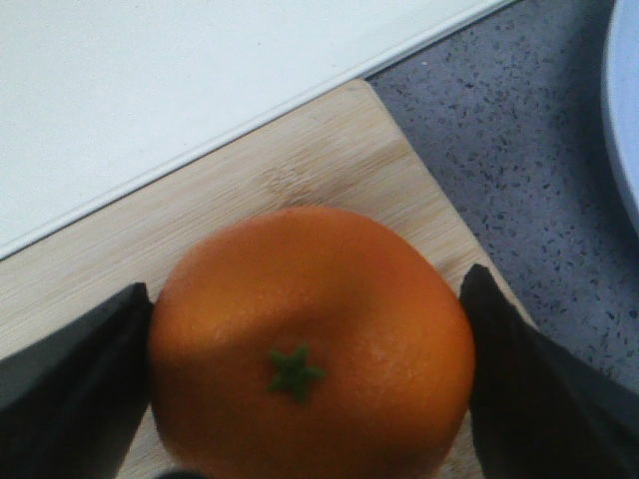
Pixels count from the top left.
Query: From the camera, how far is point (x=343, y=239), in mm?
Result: Roughly 97 mm.
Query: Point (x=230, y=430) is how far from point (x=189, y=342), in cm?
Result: Roughly 1.7 cm.
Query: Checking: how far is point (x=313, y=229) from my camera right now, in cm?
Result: Roughly 9.8 cm.
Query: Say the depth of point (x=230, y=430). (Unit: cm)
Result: Roughly 8.4 cm.
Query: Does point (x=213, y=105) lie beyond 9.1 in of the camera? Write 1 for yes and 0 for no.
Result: 0
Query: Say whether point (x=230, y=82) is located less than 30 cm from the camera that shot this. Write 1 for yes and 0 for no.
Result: 1
